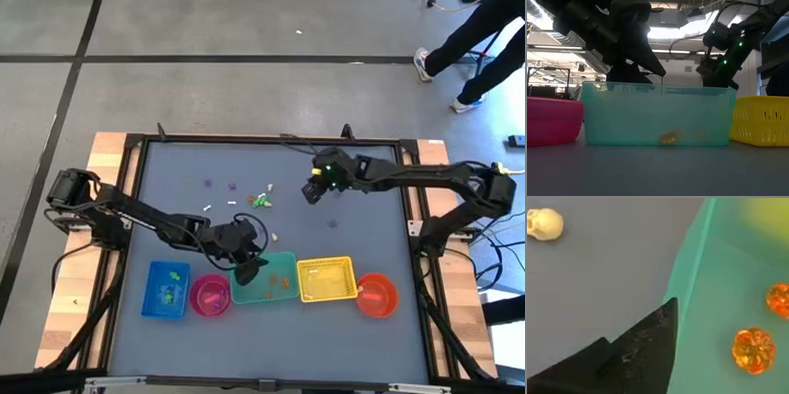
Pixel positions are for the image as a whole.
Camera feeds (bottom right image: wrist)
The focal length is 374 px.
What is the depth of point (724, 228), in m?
0.214
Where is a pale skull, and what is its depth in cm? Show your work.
Position in the image: (534, 222)
Edge pixels: (534, 208), (534, 237)
Apparent size = 237 - 208 = 29 px
Real size: about 1.4 cm
Distance from the camera = focal length * real size / apparent size = 374 * 1.4 / 29 = 18.1 cm
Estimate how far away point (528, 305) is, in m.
0.169
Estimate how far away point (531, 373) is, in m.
0.159
